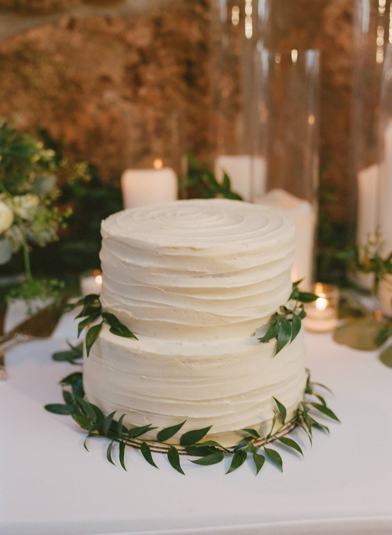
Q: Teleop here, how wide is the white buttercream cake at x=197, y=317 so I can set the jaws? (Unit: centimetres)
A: 22.4 cm
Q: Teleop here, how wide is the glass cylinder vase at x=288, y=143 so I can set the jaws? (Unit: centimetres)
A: 8.6 cm
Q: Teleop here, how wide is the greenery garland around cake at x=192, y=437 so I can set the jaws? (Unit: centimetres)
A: 29.6 cm
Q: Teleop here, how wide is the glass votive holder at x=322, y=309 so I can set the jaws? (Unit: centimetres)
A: 4.4 cm
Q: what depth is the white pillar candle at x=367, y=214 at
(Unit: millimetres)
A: 1084 mm
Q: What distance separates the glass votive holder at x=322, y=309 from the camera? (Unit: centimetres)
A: 99.4 cm
